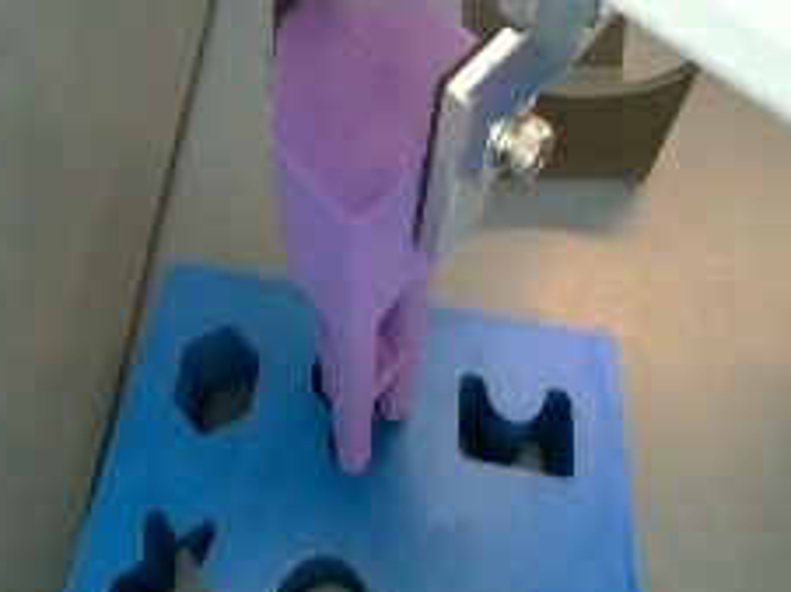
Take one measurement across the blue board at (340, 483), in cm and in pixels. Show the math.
Real size: about 23.1 cm
Edge pixels: (99, 483), (624, 483)
Size in the image = 624 - 99 = 525 px
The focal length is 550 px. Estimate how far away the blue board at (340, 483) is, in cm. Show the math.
Distance = focal length * real size / size in the image = 550 * 23.1 / 525 = 24.2 cm
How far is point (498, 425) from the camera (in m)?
0.257
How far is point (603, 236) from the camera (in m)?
0.350
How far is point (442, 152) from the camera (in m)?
0.126
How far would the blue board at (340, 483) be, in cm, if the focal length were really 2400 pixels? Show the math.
Distance = focal length * real size / size in the image = 2400 * 23.1 / 525 = 105.6 cm
